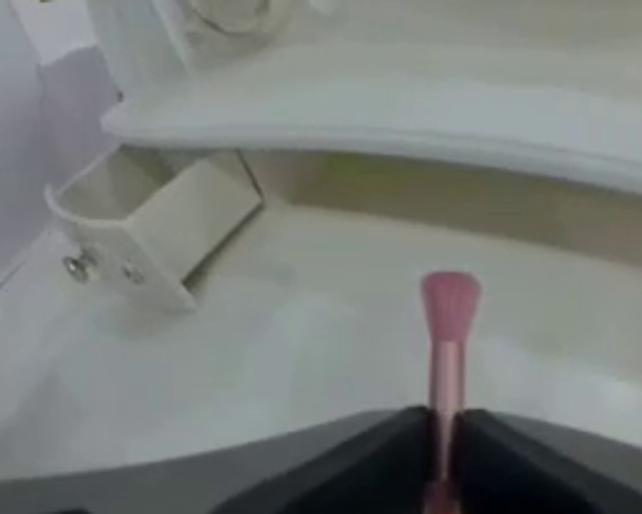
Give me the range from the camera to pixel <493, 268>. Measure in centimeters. approximately 20.6 cm
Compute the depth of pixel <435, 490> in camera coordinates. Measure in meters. approximately 0.101 m
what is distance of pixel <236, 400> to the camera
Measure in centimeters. approximately 21.1 cm
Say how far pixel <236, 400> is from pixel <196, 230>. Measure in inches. approximately 4.6 in
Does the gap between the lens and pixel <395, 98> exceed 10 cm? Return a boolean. true
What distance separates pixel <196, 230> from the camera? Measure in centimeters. approximately 26.8 cm
